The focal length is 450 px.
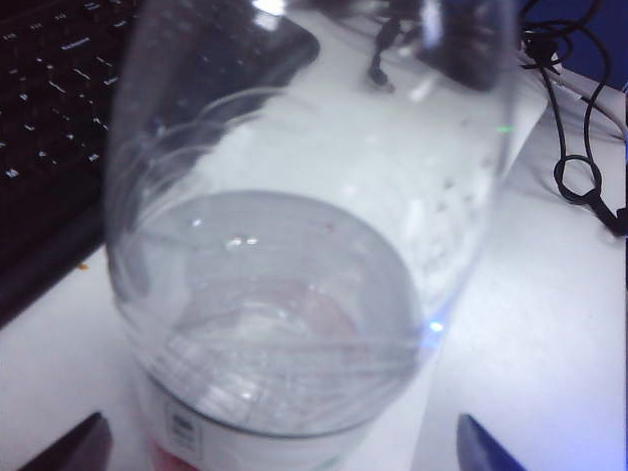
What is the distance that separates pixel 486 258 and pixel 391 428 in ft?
0.636

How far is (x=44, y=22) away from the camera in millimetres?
301

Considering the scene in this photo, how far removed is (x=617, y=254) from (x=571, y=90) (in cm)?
22.1

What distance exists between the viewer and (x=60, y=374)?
20.1 centimetres

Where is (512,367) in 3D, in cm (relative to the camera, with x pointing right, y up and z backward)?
(13.3, -8.8, -30.2)

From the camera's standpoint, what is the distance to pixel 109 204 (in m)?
0.247

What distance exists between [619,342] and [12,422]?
379 millimetres

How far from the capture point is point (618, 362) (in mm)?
324

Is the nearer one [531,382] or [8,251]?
[8,251]

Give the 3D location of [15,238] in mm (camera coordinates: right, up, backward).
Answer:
(-139, -1, -217)

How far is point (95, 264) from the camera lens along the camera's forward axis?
239 millimetres

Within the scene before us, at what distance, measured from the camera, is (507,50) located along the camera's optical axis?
0.504 metres

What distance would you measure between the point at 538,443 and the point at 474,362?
0.057 metres

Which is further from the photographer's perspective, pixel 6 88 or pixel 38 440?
pixel 6 88

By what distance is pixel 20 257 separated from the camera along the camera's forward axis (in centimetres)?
21.6

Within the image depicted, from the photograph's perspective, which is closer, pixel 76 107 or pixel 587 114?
pixel 76 107

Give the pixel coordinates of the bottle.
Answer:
(297, 246)

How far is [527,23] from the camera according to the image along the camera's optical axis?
555 mm
